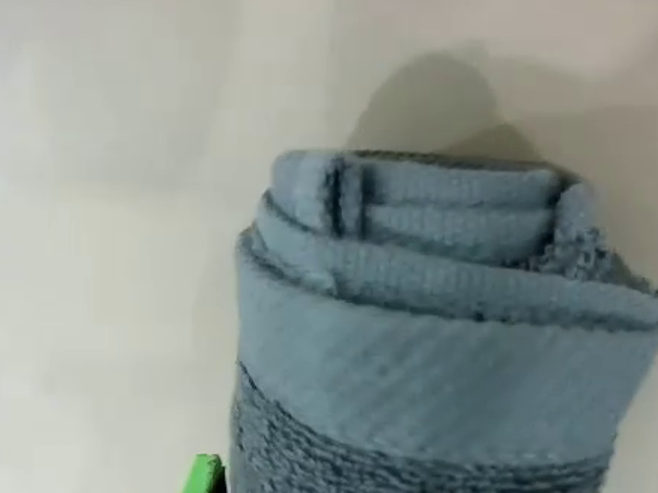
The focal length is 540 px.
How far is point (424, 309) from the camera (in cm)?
7.4
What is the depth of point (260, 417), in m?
0.087
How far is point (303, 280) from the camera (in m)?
0.078
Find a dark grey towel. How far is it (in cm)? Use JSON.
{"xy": [438, 391], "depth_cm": 7.5}
